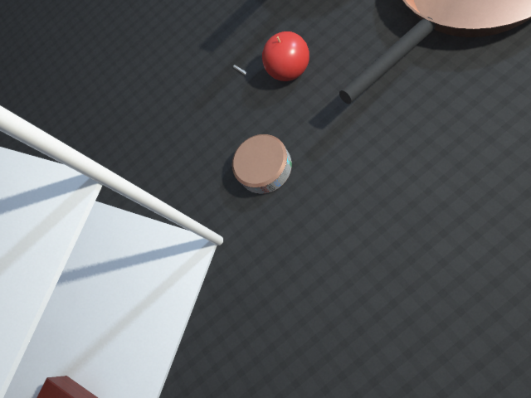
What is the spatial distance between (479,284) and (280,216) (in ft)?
0.866

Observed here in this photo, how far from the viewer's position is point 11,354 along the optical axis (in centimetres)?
32.3

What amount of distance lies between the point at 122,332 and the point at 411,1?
664mm

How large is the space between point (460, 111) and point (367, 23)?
0.214 metres

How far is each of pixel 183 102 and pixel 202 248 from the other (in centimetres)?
27.5

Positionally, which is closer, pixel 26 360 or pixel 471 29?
pixel 471 29

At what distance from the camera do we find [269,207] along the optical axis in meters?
0.577

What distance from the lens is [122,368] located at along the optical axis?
560 mm

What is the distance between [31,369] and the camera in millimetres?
607

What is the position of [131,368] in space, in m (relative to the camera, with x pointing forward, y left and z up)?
(0.555, 0.189, -0.240)

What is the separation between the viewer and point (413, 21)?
0.605 m

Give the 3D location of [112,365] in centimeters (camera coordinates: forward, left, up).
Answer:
(56.6, 22.1, -24.0)

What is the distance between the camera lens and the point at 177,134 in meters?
0.677

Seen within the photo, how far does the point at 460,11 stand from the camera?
1.906ft

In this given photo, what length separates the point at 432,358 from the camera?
0.450 meters

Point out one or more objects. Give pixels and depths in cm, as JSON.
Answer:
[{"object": "can", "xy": [261, 163], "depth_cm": 56.5}]

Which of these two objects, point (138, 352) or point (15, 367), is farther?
point (138, 352)

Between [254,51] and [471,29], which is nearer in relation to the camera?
[471,29]
